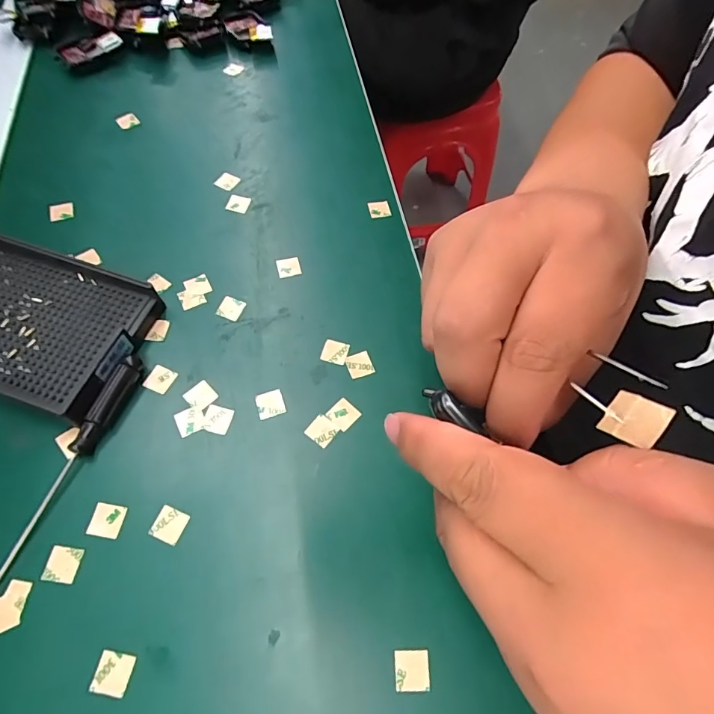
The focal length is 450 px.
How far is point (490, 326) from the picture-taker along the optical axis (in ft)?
0.472

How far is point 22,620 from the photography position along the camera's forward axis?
0.680 feet

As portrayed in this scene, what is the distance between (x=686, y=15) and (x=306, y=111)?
269 mm

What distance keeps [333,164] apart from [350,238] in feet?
0.258

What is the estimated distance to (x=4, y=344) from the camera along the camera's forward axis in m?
0.256

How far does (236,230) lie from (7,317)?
150 mm

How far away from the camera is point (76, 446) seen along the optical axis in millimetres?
235

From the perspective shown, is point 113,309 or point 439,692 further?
point 113,309

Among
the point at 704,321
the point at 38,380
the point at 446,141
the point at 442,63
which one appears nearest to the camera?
the point at 704,321

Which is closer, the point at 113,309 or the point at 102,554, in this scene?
the point at 102,554

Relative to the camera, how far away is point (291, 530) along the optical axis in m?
0.231

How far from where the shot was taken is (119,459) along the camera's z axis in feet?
0.797

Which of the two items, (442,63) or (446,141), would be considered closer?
(442,63)

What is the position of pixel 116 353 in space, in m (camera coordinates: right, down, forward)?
(-0.138, -0.002, 0.253)

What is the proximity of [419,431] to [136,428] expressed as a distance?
0.590ft

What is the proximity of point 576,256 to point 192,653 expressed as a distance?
0.751 feet

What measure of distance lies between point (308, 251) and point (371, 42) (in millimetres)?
627

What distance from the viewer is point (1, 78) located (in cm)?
40.1

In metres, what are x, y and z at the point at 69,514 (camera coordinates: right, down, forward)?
(-0.148, 0.081, 0.229)

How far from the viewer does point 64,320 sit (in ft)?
0.869

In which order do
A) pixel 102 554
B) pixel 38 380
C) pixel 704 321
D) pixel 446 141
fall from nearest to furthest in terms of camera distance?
pixel 704 321 < pixel 102 554 < pixel 38 380 < pixel 446 141

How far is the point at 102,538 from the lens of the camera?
225 mm

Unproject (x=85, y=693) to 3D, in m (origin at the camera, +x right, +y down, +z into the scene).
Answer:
(-0.119, 0.147, 0.196)
